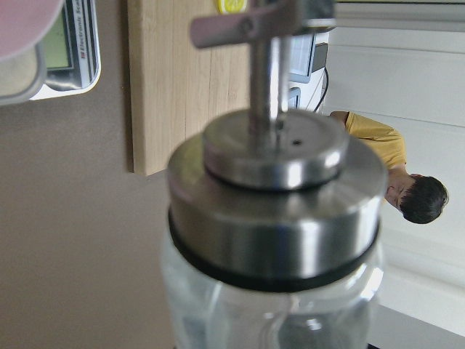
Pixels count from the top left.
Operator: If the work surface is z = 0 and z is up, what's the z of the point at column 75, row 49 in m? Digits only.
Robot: 0.021
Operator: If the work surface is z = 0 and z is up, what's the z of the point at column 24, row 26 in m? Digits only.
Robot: 0.121
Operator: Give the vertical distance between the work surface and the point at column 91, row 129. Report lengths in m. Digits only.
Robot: 0.000
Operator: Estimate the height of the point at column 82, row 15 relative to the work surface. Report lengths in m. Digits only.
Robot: 0.020
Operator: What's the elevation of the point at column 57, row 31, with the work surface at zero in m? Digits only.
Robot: 0.021
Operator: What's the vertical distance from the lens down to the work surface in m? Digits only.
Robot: 0.249
